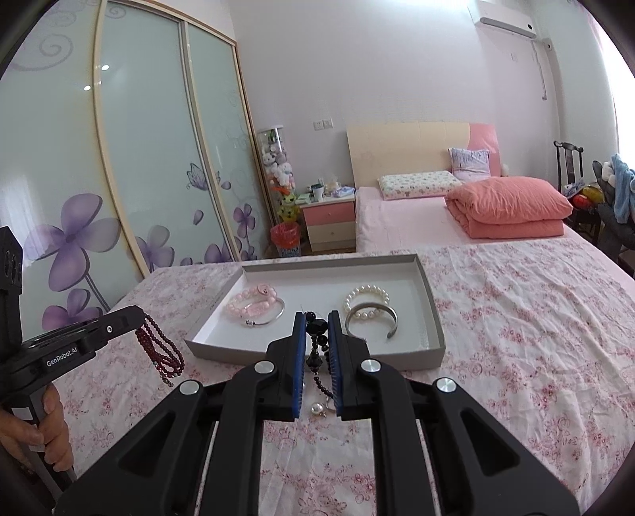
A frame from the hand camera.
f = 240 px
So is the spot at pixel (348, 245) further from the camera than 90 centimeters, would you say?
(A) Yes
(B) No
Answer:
(A)
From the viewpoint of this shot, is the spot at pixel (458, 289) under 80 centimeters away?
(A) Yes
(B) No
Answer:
(A)
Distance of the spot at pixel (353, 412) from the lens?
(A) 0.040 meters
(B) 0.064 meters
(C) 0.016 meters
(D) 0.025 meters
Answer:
(B)
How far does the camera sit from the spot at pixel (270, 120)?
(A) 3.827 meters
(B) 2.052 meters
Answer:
(B)
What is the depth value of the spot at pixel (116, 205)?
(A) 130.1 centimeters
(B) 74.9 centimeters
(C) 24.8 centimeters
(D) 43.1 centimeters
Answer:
(B)
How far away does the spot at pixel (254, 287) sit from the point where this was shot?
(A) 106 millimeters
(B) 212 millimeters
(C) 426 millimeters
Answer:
(C)
